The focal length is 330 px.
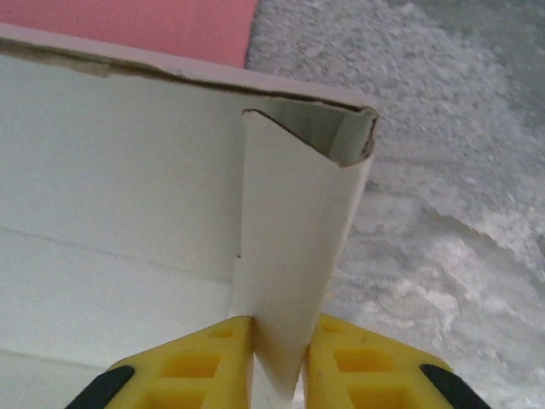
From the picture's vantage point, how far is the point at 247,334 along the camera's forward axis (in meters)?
0.080

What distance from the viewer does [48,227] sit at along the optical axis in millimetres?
125

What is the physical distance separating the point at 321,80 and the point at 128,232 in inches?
3.42

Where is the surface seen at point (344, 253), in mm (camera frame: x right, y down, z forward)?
(26, 18, 123)

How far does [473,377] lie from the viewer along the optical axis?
5.27 inches

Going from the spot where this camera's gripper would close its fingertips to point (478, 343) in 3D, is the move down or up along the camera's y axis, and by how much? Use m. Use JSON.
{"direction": "down", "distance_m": 0.019}

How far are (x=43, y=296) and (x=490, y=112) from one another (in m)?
0.183

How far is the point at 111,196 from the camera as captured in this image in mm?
117

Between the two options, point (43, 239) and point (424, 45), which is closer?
point (424, 45)

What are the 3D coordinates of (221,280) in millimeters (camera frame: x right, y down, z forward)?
(-20, 29, 128)

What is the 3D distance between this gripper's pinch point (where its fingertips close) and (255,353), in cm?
1.3

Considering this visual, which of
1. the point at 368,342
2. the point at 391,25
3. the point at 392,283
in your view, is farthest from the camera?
the point at 392,283

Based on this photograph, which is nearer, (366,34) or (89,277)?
(366,34)

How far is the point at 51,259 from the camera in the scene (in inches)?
5.15

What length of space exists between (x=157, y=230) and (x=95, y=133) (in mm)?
39

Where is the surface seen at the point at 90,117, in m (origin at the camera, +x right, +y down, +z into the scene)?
(-0.059, -0.028, 0.106)

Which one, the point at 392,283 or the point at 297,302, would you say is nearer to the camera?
the point at 297,302

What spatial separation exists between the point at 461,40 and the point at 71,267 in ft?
0.524

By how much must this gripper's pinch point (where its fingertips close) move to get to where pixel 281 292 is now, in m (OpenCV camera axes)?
(0.001, -0.014, -0.012)

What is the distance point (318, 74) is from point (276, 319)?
0.075 meters

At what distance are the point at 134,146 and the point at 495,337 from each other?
0.495 feet

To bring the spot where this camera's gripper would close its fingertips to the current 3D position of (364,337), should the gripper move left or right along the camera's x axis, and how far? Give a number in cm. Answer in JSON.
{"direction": "right", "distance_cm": 1.9}

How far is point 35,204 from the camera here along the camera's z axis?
0.397ft

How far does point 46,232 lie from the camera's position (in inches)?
4.95

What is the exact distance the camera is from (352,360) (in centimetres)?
7.2

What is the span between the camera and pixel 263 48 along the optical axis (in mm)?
105

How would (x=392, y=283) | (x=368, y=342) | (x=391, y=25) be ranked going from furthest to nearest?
(x=392, y=283) > (x=391, y=25) > (x=368, y=342)
